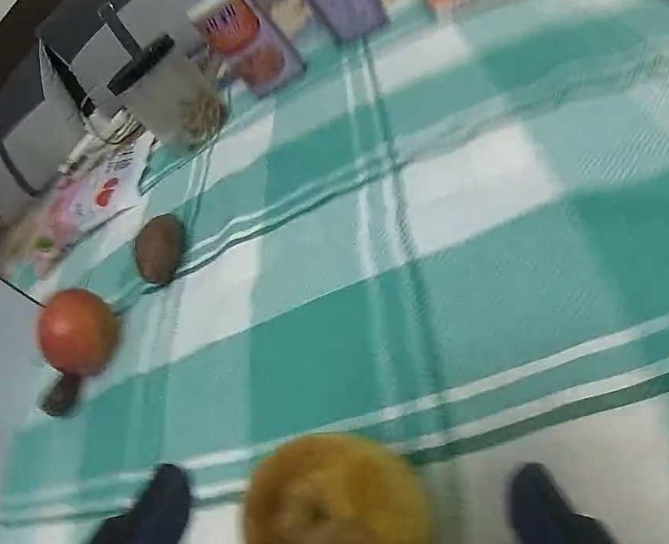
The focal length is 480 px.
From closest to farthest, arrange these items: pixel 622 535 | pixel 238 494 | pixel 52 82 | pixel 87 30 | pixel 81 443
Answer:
1. pixel 622 535
2. pixel 238 494
3. pixel 81 443
4. pixel 87 30
5. pixel 52 82

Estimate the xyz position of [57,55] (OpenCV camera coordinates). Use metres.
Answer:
(-0.846, -0.701, 1.200)

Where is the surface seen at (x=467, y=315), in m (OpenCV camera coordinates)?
(0.055, 0.017, 0.192)

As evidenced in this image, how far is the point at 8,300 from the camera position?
1.410 feet

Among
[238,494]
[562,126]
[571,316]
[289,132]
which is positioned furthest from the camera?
[289,132]

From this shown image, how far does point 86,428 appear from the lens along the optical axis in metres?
0.303

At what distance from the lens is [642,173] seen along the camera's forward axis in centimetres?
18.1

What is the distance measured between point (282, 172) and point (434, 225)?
15.0 centimetres

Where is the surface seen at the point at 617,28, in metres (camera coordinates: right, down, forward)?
(0.183, -0.170, 0.249)

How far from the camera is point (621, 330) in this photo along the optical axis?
0.494 ft

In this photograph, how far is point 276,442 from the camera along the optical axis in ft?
0.675

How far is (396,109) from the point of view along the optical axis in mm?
316

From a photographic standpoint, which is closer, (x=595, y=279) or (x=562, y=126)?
(x=595, y=279)

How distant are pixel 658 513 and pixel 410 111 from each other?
0.270 meters

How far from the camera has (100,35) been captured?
1115 mm

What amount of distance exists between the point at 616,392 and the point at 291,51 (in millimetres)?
416

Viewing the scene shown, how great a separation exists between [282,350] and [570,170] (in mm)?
167

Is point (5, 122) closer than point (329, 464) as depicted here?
No

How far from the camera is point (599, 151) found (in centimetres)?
20.1

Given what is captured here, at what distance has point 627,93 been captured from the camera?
0.698 feet

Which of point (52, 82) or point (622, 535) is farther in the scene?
point (52, 82)

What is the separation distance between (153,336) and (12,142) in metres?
1.433
